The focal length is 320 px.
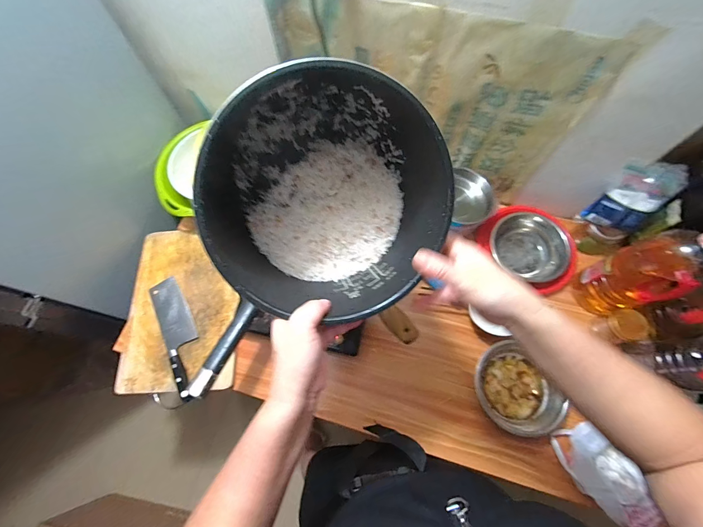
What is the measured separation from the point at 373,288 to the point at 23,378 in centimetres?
158.6

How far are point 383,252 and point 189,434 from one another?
1394 millimetres

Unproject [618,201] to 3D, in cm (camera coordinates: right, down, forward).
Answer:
(52.9, -12.3, 63.3)

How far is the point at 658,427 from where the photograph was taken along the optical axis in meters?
0.277

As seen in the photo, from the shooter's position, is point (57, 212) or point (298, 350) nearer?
point (298, 350)

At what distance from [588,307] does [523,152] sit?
0.366 meters

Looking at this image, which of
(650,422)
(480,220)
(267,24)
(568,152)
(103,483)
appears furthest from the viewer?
(103,483)

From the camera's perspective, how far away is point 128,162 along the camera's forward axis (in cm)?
78.6

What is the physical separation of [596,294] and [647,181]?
23.5 centimetres

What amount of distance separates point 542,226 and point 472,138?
0.273 metres

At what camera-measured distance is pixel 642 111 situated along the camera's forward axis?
1.732 ft

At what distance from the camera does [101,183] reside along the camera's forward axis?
74.8 cm

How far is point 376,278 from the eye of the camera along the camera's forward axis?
37.6cm

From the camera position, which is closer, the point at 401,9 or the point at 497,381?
the point at 401,9

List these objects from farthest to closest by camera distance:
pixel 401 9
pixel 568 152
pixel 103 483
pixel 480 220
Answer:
pixel 103 483 > pixel 480 220 > pixel 568 152 > pixel 401 9

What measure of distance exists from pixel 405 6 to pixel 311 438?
1.220 metres

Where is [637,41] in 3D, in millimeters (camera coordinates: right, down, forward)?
(382, -297, 427)

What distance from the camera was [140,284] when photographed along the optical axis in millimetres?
753

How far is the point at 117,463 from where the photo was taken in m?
1.289

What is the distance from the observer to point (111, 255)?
0.781 meters

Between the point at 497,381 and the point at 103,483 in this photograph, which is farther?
the point at 103,483

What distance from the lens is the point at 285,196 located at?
0.399 m

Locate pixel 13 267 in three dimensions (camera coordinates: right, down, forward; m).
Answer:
(-0.615, 0.007, 0.583)
